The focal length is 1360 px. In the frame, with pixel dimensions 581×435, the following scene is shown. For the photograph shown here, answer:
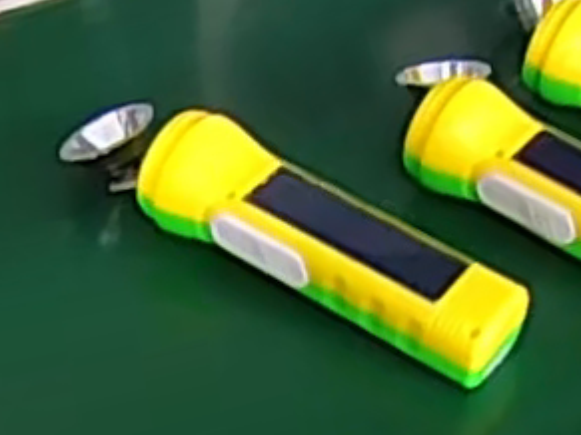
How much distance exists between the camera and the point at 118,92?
107.2 centimetres

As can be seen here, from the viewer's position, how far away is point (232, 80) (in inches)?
41.87

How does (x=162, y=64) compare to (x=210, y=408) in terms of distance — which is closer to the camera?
(x=210, y=408)

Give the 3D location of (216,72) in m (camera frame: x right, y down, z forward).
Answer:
(-0.058, -0.113, 1.063)

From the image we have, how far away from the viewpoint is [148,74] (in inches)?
41.94

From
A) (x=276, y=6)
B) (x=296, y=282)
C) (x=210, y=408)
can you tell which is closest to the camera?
(x=296, y=282)

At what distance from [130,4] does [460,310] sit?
2.014 feet

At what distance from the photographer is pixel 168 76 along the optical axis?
3.494ft

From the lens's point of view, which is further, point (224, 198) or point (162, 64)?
point (162, 64)

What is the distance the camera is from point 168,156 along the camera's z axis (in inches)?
22.35

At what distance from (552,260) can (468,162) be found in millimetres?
55

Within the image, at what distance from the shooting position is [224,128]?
0.57m

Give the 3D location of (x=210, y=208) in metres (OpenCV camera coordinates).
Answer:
(-0.033, -0.004, 0.558)

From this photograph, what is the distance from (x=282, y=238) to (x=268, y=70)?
0.54 meters

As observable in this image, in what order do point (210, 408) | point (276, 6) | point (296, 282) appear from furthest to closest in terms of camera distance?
point (276, 6) → point (210, 408) → point (296, 282)

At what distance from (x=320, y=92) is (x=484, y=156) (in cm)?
50.6

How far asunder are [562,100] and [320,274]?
17.8 centimetres

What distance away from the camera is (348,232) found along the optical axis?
544 millimetres

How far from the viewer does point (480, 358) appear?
0.51 metres

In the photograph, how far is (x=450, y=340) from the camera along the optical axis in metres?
0.51

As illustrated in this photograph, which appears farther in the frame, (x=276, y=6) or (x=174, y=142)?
(x=276, y=6)

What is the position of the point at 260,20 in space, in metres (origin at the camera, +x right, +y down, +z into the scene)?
(-0.023, -0.153, 1.058)

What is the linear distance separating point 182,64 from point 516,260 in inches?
21.03
